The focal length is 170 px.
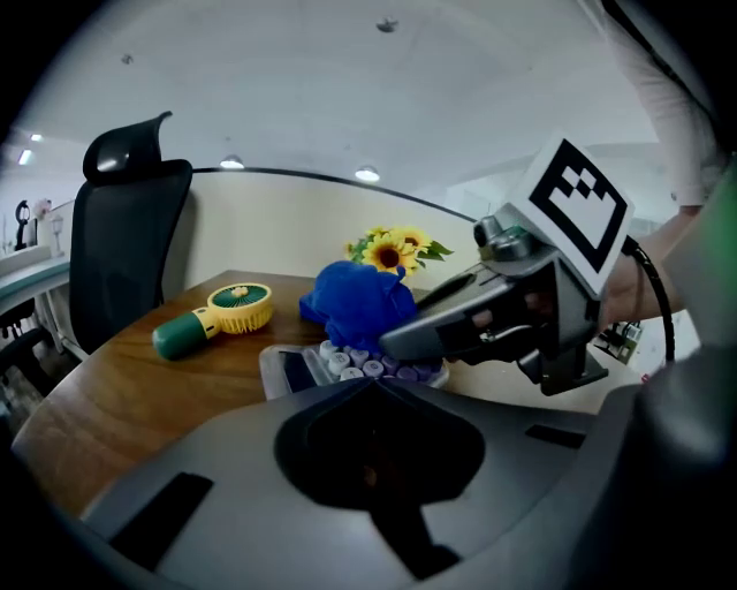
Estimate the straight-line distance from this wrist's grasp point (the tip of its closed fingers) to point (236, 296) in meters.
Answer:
0.19

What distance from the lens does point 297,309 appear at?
0.887 feet

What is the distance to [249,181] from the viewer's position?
34.8 cm

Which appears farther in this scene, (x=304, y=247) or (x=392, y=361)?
(x=304, y=247)

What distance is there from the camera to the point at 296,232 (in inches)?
16.52

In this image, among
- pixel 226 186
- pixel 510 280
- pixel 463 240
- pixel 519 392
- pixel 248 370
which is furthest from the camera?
pixel 463 240

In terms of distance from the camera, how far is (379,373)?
5.11 inches

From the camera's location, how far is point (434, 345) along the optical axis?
0.346 feet

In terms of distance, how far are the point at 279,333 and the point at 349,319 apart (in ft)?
0.40

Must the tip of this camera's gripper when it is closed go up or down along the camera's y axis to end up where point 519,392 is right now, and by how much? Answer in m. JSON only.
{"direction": "down", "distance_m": 0.065}

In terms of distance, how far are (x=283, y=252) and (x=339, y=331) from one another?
380 mm

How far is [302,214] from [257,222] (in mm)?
121

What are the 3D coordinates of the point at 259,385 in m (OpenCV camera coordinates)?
(-0.095, 0.078, 0.123)

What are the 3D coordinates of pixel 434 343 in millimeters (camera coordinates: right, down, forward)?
(40, 32, 105)

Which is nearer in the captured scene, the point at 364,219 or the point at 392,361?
the point at 392,361

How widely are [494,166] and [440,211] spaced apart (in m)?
2.30

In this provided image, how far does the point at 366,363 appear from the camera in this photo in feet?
0.44

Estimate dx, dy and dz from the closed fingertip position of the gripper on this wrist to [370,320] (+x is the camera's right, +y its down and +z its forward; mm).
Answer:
(-9, -32, 21)

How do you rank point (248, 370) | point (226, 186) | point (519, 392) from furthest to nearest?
point (226, 186) > point (519, 392) > point (248, 370)

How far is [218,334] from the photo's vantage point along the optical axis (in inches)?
6.40

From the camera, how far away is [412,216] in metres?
0.48

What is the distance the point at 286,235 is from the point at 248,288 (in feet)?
0.87

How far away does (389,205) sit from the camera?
45.8 cm

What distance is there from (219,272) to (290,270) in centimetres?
21.2

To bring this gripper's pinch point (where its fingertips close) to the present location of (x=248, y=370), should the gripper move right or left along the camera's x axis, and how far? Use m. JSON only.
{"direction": "left", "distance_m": 0.122}

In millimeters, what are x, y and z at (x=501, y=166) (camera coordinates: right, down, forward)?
(1687, -1656, 1647)

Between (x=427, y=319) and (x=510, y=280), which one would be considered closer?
(x=510, y=280)
